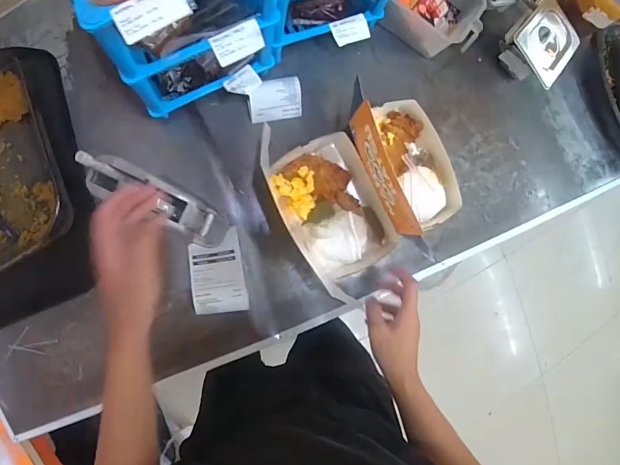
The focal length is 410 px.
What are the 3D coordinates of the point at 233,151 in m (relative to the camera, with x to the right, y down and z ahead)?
(-0.116, -0.127, 0.626)

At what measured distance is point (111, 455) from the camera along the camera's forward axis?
0.341 meters

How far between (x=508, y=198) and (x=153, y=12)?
63.5 centimetres

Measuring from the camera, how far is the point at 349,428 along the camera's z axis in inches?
16.24

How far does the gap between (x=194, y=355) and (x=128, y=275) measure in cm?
29.5

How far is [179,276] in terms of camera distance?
1.975ft

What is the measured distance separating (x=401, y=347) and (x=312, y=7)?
540 mm

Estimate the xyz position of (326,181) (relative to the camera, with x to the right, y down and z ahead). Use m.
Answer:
(0.025, -0.076, 0.618)

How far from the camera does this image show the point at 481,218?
2.222ft

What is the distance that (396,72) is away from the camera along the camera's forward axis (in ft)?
2.149

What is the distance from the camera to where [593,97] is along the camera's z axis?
0.713 m

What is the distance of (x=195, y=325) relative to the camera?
1.977 ft

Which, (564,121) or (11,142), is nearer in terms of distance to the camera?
(11,142)

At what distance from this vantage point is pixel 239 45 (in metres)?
0.444

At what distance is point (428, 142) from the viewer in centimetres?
63.8

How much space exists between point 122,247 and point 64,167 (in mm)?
338

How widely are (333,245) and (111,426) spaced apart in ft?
1.267

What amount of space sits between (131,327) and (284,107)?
407 millimetres

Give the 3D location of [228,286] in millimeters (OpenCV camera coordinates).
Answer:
(-120, 79, 599)
